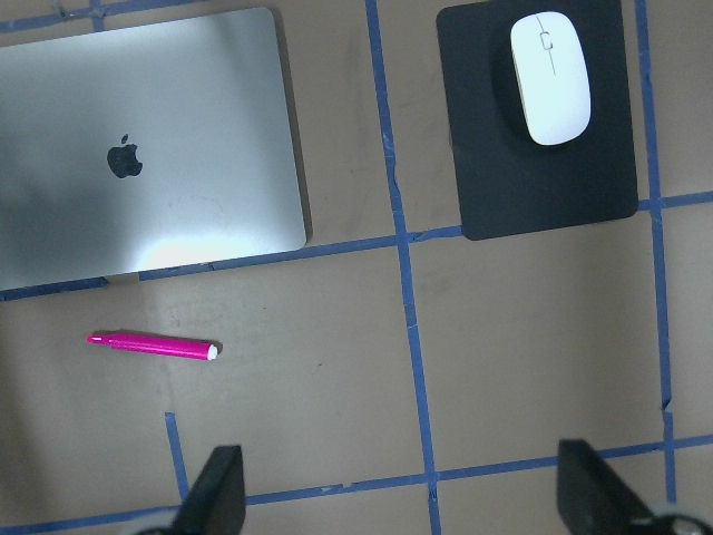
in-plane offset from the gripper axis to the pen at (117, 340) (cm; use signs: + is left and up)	+24.3, -4.8
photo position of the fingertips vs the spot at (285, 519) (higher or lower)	higher
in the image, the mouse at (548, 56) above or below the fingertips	above
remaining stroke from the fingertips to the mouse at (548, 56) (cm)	30.7
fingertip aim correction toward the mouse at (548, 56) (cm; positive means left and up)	-14.9, +20.6
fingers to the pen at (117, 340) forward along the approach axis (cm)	32.9
